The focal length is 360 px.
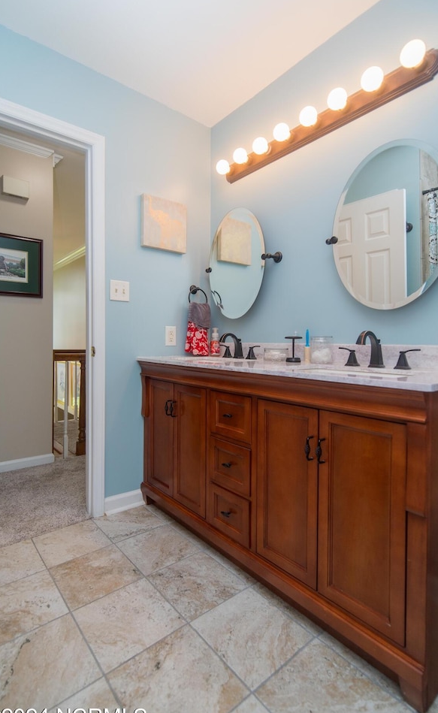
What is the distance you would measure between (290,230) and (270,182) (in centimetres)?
34

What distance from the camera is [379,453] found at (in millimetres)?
973

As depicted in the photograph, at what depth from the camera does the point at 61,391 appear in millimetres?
5158

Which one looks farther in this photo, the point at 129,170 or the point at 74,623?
the point at 129,170

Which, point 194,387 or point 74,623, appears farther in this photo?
point 194,387

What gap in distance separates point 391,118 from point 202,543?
2056 millimetres

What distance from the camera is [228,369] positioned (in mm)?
1422

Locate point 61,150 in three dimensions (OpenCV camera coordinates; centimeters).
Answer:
(-122, -161, 282)

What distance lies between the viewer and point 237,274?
7.18ft

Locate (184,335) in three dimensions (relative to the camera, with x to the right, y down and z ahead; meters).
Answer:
(-0.22, -0.14, 2.33)

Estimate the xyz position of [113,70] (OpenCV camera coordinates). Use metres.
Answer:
(-0.57, -1.55, 1.96)

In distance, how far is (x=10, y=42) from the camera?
1.72m

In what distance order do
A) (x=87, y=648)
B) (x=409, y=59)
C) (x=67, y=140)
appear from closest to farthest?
(x=87, y=648) → (x=409, y=59) → (x=67, y=140)

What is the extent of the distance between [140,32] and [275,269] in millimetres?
1291

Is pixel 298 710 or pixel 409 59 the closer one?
pixel 298 710

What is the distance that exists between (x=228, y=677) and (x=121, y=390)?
141 centimetres

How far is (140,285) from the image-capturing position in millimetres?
2123

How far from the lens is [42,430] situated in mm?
2906

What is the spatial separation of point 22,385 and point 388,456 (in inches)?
109

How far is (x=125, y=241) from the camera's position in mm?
2065

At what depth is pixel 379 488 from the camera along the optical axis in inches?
38.3

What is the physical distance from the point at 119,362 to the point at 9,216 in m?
1.70

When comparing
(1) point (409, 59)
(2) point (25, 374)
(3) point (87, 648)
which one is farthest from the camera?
(2) point (25, 374)
